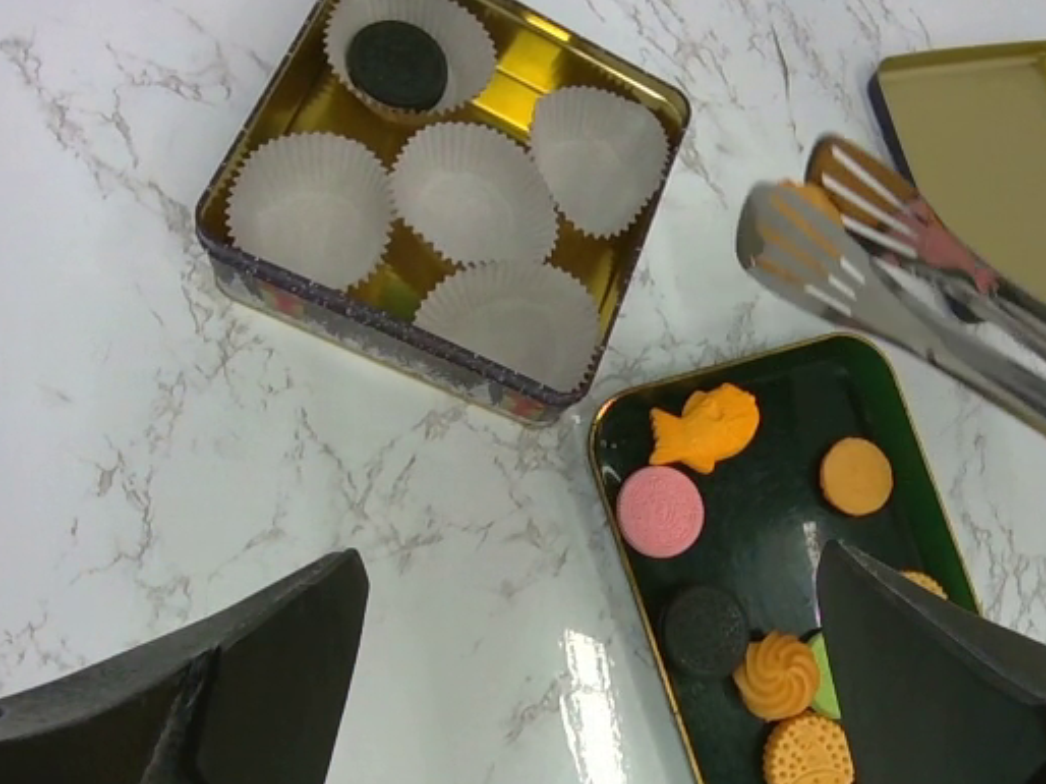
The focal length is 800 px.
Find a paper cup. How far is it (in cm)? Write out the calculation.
Pixel: (467, 188)
Endpoints: (394, 196), (548, 191)
Apparent span = sqrt((548 - 394)^2 + (196 - 191)^2) = 154 px
Actual span: about 7.1 cm
Depth = focal length * actual span / apparent span = 800 * 7.1 / 154 = 36.9 cm
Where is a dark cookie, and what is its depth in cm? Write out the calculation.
Pixel: (401, 58)
Endpoints: (348, 47), (446, 80)
Apparent span = sqrt((446 - 348)^2 + (80 - 47)^2) = 103 px
Actual span: about 4.7 cm
Depth = focal length * actual span / apparent span = 800 * 4.7 / 103 = 36.5 cm
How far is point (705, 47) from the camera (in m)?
0.458
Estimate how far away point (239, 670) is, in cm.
9.9
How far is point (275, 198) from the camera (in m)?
0.341
